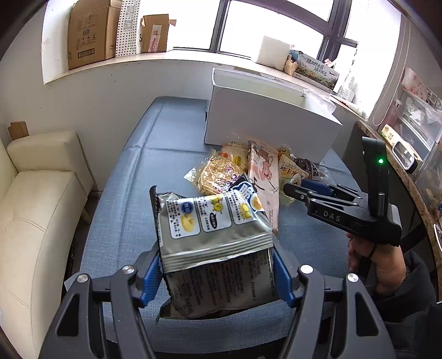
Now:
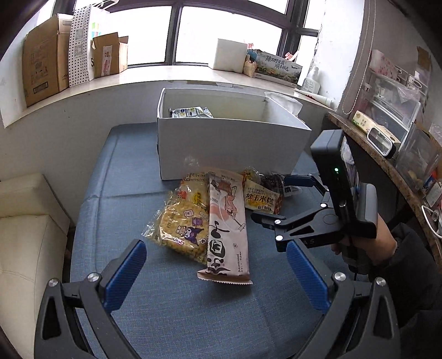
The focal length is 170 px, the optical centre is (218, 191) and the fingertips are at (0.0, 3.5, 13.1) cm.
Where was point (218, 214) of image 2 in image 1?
[257, 173]
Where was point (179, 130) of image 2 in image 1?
[231, 100]
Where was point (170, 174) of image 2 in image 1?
[213, 138]
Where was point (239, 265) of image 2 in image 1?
[270, 220]
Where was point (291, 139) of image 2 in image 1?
[324, 130]
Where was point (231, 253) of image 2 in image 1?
[265, 208]
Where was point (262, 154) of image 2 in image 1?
[298, 138]
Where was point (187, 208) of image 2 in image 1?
[228, 166]
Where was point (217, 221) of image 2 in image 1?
[256, 178]
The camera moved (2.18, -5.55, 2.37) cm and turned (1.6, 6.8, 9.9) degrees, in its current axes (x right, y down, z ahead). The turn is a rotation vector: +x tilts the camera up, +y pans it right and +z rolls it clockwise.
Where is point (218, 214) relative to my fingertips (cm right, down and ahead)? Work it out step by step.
Match in image 1: (257, 173)
Lens distortion: small
Corrected for the turn = (257, 173) rotated by (-1.6, -6.8, -9.9) degrees = (233, 173)
Parallax in y = 173 - 214 = -41 px
Pixels from centre = 173 - 191 = -18 px
Depth = (focal length * move down - pixels from centre * move ahead) / parallax = (170 * (-5.55) - (-18) * 2.37) / (-41) = (-943.5 - (-42.66)) / (-41) = -900.84 / (-41) = 22.0 cm
Right of the camera = (x - centre x) * depth / focal length = (218 - 218) * 22.0 / 170 = 0.0 cm
Down from the camera = (y - centre y) * depth / focal length = (214 - 191) * 22.0 / 170 = 3.0 cm
From the fingertips = (right, down, depth) - fingertips = (0.0, 3.0, 22.0) - (0.0, 3.5, 13.1) = (0.0, -0.5, 8.9) cm
Between the fingers? no
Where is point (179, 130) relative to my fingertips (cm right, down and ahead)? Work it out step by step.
Match in image 1: (231, 100)
Lens distortion: too large to triangulate
Estimated depth: about 23.3 cm
Right of the camera: about -5.6 cm
Down from the camera: about -8.9 cm
From the fingertips = (right, down, depth) - fingertips = (-5.6, -8.9, 23.3) - (0.0, 3.5, 13.1) = (-5.6, -12.4, 10.2) cm
Between the fingers? no
